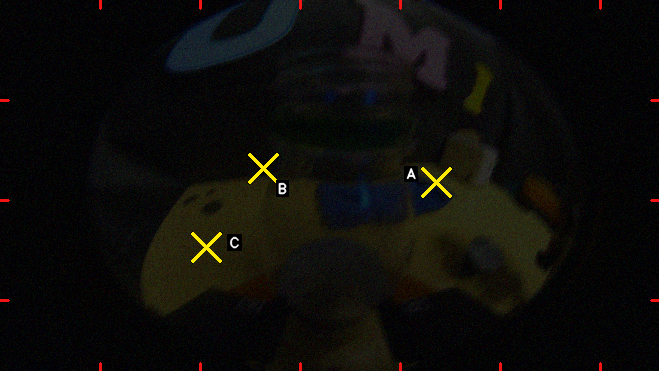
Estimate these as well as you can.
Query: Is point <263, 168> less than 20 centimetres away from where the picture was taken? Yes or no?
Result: no
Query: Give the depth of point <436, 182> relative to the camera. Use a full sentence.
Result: The image puts point <436, 182> at a depth of 42.8 centimetres.
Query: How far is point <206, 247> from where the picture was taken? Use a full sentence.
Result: From the viewpoint of this photo, point <206, 247> is 19.4 centimetres away.
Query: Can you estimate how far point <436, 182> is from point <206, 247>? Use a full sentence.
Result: The distance from point <206, 247> to point <436, 182> is 58.7 centimetres.
